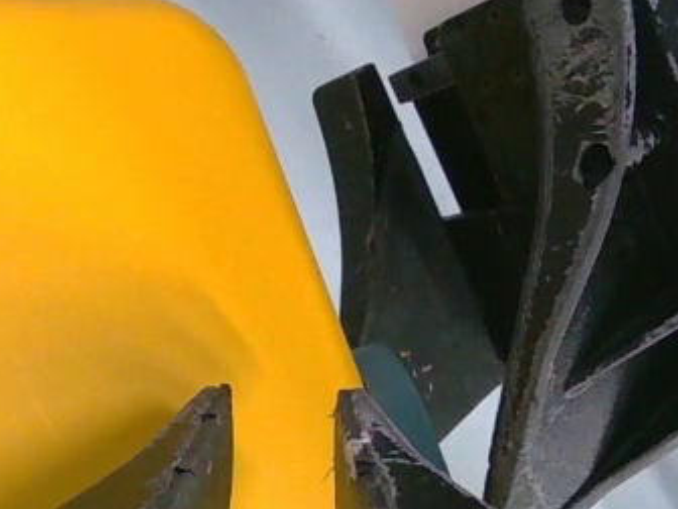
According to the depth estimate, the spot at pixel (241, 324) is 16.4 cm from the camera.
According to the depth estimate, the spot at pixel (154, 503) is 9.2 cm from the camera.
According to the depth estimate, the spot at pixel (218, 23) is 39.3 cm from the camera.
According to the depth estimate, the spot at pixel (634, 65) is 17.8 cm from the camera.
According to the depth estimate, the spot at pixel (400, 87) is 24.8 cm from the camera.
